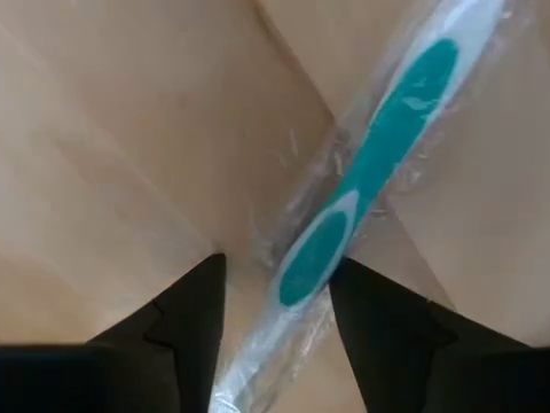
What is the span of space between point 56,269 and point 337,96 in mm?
93

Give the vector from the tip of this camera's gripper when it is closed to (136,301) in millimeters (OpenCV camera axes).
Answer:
(-45, 10, 3)

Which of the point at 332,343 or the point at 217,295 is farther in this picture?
the point at 332,343

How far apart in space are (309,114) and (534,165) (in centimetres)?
6.2

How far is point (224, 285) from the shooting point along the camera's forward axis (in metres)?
0.102

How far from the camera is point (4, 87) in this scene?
82mm

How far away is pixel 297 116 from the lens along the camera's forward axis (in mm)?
91

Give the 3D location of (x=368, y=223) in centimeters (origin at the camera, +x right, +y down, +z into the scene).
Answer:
(2.6, 0.5, 10.7)

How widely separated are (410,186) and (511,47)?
38mm

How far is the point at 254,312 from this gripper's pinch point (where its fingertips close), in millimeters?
17

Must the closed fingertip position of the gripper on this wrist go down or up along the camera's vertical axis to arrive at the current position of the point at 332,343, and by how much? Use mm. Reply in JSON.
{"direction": "down", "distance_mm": 26}

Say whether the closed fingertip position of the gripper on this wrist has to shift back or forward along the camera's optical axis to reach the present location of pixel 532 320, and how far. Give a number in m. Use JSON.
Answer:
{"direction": "forward", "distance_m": 0.019}

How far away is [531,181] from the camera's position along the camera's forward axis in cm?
10.5

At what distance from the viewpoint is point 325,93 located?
0.293ft

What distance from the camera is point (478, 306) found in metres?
0.124

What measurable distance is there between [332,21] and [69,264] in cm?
9.6

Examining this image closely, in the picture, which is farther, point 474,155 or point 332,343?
point 332,343

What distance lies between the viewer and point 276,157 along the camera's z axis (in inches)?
3.76

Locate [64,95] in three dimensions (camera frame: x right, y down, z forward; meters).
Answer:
(-0.050, -0.026, 0.084)

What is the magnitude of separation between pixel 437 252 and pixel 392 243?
1.4 cm

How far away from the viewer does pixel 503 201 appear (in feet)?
0.350

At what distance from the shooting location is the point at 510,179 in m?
0.104

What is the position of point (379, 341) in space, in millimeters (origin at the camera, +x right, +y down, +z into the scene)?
(21, 27, 77)

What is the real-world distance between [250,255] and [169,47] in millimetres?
59
